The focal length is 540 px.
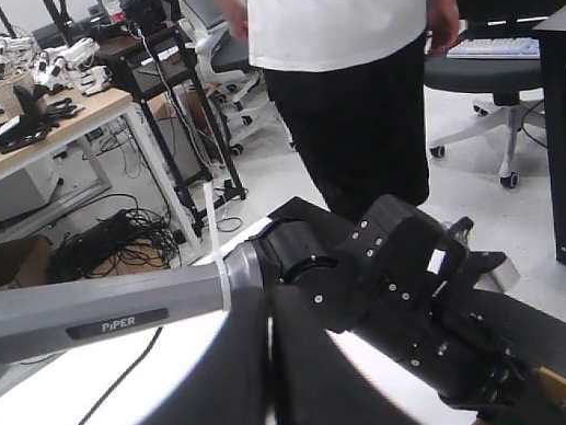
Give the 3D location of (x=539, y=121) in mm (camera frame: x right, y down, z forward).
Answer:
(976, -350, 2076)

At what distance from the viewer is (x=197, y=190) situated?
264.8cm

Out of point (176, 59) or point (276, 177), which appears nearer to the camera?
point (176, 59)

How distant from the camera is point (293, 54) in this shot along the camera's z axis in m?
0.969

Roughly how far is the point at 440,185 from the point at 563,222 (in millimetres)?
596

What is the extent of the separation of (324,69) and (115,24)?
144.4 cm

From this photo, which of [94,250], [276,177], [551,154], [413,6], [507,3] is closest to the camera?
[413,6]

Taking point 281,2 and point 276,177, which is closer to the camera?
point 281,2

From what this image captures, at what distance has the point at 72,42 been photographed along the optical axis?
6.753 ft

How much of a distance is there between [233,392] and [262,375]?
1.8 cm

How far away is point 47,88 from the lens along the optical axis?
6.325ft

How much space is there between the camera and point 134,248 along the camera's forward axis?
2162 millimetres

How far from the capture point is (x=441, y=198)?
6.660ft

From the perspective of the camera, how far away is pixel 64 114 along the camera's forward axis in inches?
71.87

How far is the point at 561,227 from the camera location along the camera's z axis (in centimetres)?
156.1

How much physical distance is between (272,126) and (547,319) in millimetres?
2522

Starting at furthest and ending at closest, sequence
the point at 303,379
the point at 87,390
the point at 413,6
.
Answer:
the point at 413,6 > the point at 87,390 > the point at 303,379

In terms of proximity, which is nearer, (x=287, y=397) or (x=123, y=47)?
(x=287, y=397)

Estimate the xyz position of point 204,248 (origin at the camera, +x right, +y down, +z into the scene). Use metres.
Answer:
(-0.333, 0.150, 2.269)

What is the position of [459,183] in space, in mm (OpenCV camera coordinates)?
(673, -112, 2077)

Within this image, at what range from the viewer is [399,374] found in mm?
610

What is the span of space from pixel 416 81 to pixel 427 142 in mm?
1420

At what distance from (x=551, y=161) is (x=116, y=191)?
86.02 inches
